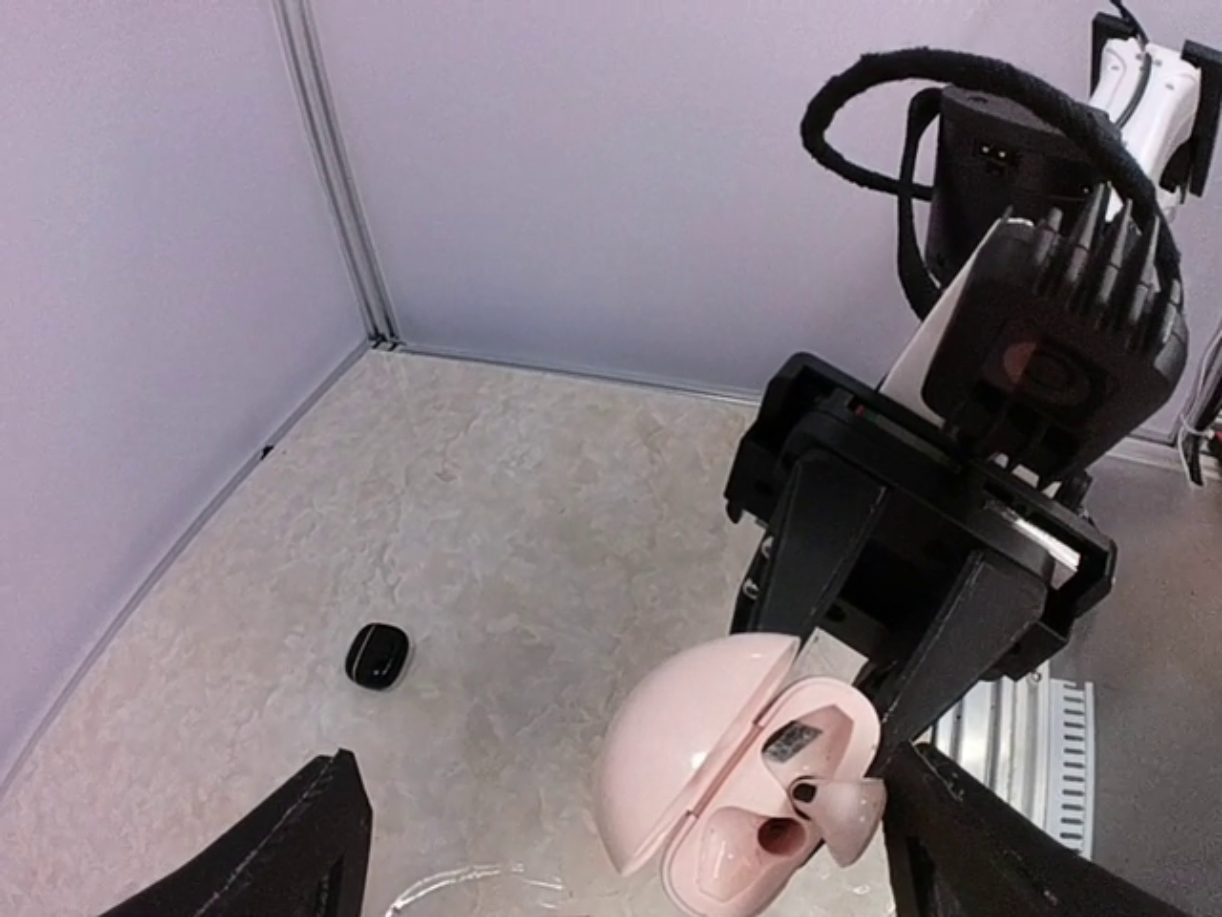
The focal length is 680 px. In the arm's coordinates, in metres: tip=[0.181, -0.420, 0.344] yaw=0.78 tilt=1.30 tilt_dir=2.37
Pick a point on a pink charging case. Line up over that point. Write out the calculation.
Pink charging case: at (711, 749)
Where the gripper would land: (621, 793)
Error right in the image ≈ 0.014 m
Error up in the image ≈ 0.003 m
Image right, in the arm's axes = (cos(yaw), sin(yaw)) = (cos(0.78), sin(0.78)) = (0.711, 0.703)
Image up, in the arm's axes = (-sin(yaw), cos(yaw)) = (-0.703, 0.711)
Move = error right × image right + error up × image up = 0.014 × (0.711, 0.703) + 0.003 × (-0.703, 0.711) = (0.008, 0.012) m
Target = tip + move = (0.181, -0.420) + (0.008, 0.012) = (0.189, -0.408) m
Length of the move = √(0.008² + 0.012²) = 0.014 m
Already lined up (within 0.02 m)? 0.014 < 0.02, so yes
